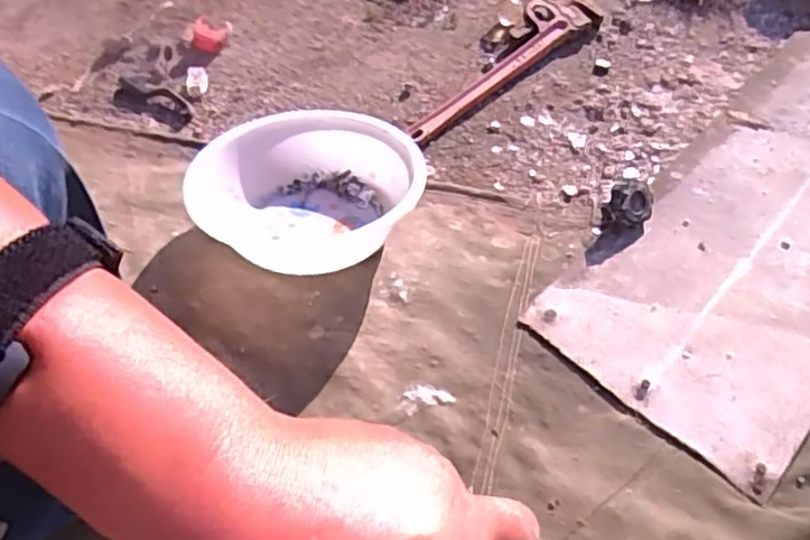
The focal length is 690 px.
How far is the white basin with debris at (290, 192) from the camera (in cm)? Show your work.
Edges: (182, 186), (426, 186)
Physical size: about 28.0 cm
Size in pixels = 426 - 182 = 244 px
Distance from the camera = focal length * physical size / size in pixels = 690 * 28.0 / 244 = 79.2 cm
